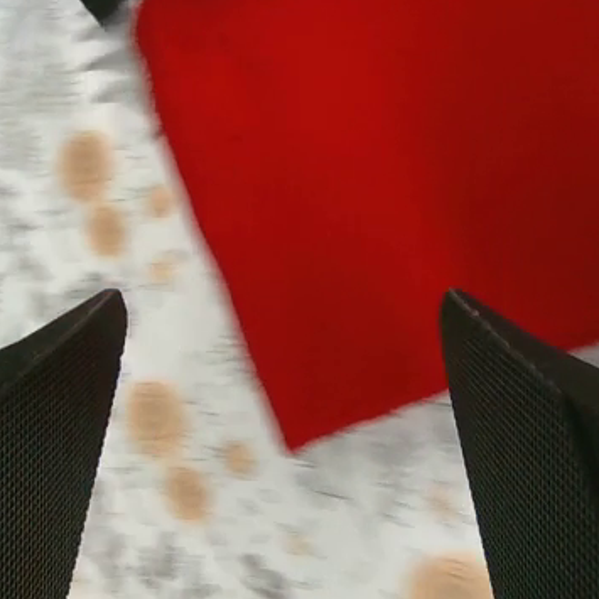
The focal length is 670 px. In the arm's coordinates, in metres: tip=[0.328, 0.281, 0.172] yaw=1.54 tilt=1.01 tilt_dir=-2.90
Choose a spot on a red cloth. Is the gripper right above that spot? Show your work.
Red cloth: pixel (424, 91)
Spot straight below the gripper: (420, 287)
Error right in the picture ≈ 0.003 m
Error up in the picture ≈ 0.083 m
Picture right, in the arm's axes = (cos(yaw), sin(yaw)) = (cos(1.54), sin(1.54)) = (0.031, 1.000)
Picture up, in the arm's axes = (-sin(yaw), cos(yaw)) = (-1.000, 0.031)
Move = error right × picture right + error up × picture up = 0.003 × (0.031, 1.000) + 0.083 × (-1.000, 0.031) = (-0.083, 0.006) m
Goal = tip + move = (0.328, 0.281) + (-0.083, 0.006) = (0.245, 0.287) m
Length of the move = √((-0.083)² + 0.006²) = 0.083 m
Lined up (within 0.02 m)? 0.083 ≥ 0.02, so no
